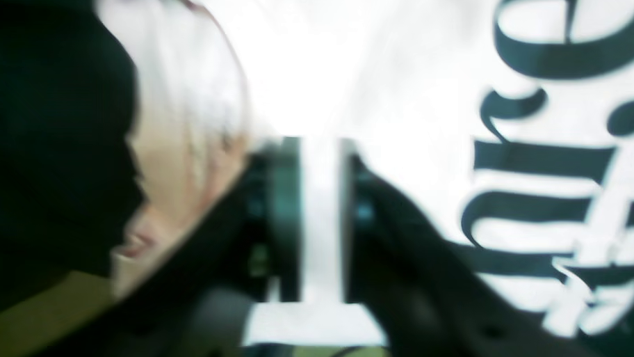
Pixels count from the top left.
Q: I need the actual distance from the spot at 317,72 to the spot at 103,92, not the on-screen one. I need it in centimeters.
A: Close to 14.2 cm.
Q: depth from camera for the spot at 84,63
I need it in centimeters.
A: I'd say 23.5 cm.
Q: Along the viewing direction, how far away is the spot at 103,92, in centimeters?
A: Around 23.7 cm.
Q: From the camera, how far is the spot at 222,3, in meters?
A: The spot at 222,3 sits about 0.191 m away.
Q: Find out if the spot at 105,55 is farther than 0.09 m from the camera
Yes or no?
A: Yes.
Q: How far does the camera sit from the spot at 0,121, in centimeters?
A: 25.4 cm.
